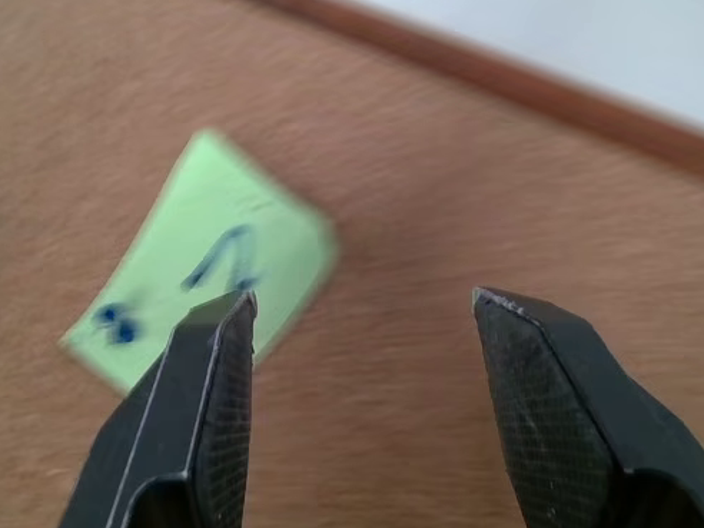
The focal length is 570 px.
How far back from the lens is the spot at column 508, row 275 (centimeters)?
15.5 cm
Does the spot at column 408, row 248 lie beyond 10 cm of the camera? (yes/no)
Yes
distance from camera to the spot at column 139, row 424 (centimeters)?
6.3 cm
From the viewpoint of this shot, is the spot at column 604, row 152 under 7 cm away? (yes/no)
No
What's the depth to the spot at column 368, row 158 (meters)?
0.181 m
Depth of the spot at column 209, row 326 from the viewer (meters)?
0.079 m
